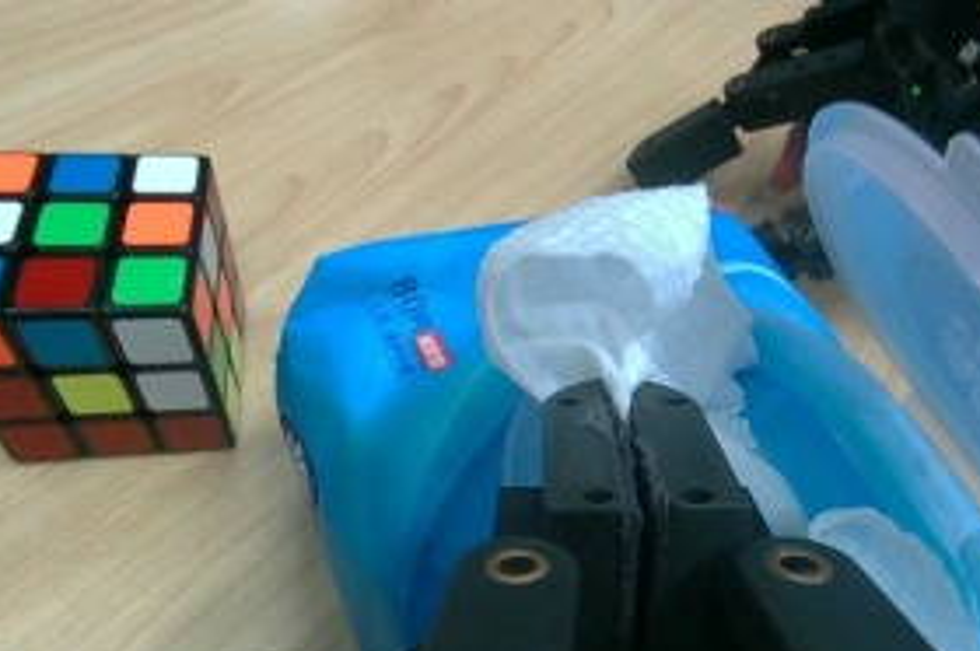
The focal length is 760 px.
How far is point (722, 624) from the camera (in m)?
0.08
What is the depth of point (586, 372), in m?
0.11
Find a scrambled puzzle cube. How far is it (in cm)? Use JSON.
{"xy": [75, 302], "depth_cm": 16.1}
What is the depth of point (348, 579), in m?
0.14
